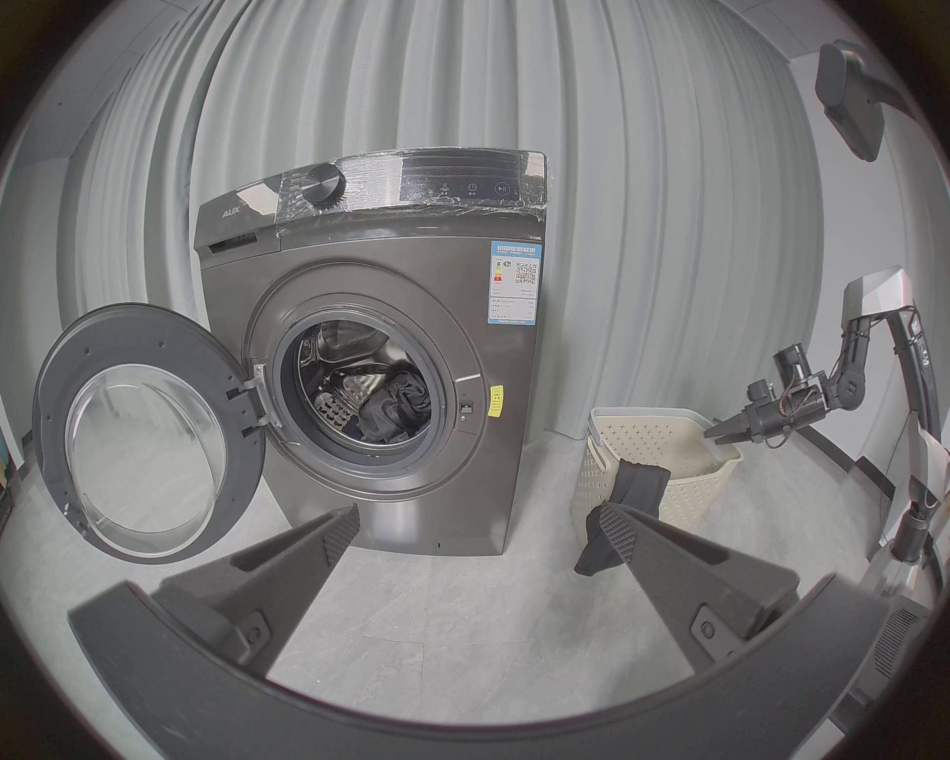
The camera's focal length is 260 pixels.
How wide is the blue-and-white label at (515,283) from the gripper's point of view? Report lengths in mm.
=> In reality, the blue-and-white label at (515,283) is 65 millimetres wide.
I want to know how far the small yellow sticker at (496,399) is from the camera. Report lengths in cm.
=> The z-distance from the camera to the small yellow sticker at (496,399) is 39.8 centimetres.
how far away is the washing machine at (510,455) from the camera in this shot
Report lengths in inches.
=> In this image, the depth of the washing machine at (510,455) is roughly 17.6 inches.
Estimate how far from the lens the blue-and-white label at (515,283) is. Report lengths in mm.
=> From where the picture was taken, the blue-and-white label at (515,283) is about 330 millimetres away.
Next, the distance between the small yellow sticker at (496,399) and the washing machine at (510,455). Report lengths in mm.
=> The small yellow sticker at (496,399) and the washing machine at (510,455) sit about 120 millimetres from each other.
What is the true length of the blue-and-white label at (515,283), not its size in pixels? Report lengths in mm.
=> The object referred to as the blue-and-white label at (515,283) is roughly 110 millimetres long.
